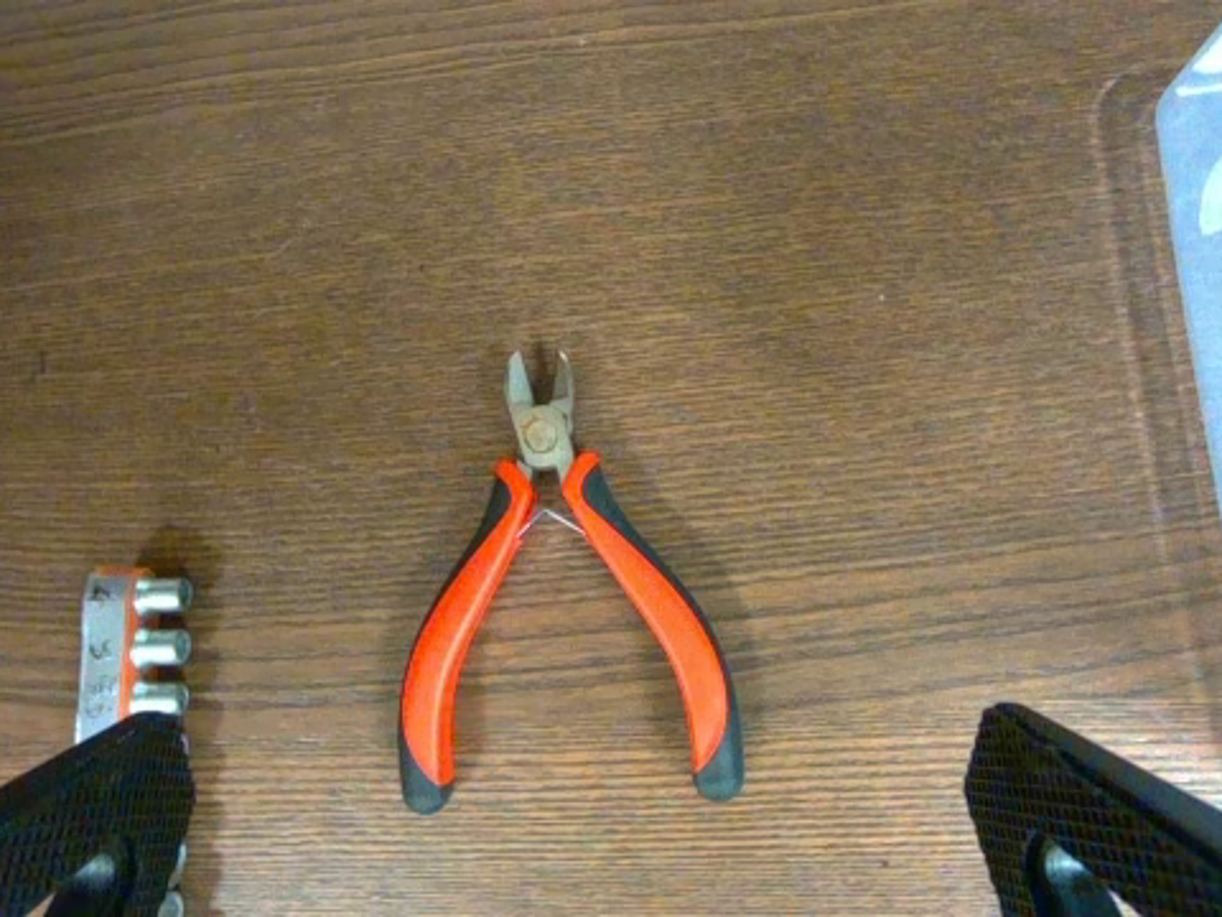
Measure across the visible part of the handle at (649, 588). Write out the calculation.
Physical span ≈ 8.1 cm
Edge pixels: (587, 451), (740, 787)
Span in the image = √((740 - 587)² + (787 - 451)²) = 369 px
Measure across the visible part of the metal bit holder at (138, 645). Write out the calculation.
Physical span ≈ 2.3 cm
Edge pixels: (81, 655), (185, 657)
Span in the image = √((185 - 81)² + (657 - 655)²) = 104 px
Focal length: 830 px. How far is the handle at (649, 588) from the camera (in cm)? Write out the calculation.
Distance from the camera = focal length × physical span / span in the image = 830 × 8.1 / 369 = 18.2 cm
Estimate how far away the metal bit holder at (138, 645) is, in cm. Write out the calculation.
Distance from the camera = focal length × physical span / span in the image = 830 × 2.3 / 104 = 18.4 cm
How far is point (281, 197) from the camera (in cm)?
22.3
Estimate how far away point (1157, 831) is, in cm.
6.6
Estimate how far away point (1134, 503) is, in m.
0.18
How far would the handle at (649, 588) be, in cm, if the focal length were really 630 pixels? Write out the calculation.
Distance from the camera = focal length × physical span / span in the image = 630 × 8.1 / 369 = 13.8 cm
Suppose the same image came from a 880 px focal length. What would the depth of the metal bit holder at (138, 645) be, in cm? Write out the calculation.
Distance from the camera = focal length × physical span / span in the image = 880 × 2.3 / 104 = 19.5 cm
